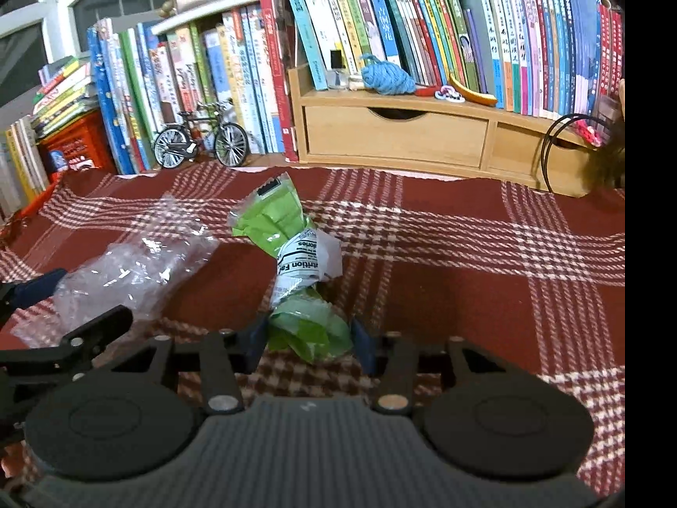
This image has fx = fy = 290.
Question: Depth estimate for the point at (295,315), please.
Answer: 131 mm

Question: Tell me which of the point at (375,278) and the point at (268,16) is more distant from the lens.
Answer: The point at (268,16)

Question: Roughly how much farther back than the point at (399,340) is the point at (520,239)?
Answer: 130 mm

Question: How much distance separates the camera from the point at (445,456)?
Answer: 39 mm

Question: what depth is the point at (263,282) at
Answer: 216 mm

